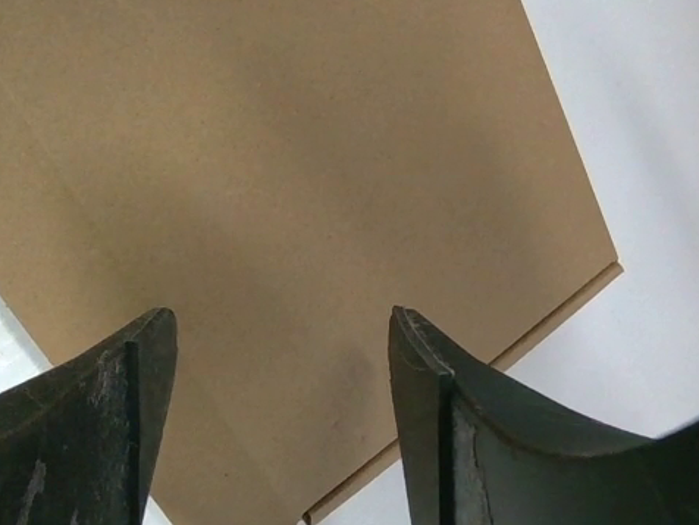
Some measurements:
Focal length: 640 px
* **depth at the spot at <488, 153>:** 19 cm
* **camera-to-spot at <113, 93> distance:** 14 cm
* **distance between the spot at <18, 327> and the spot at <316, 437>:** 9 cm
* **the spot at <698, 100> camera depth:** 26 cm
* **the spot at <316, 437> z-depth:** 18 cm
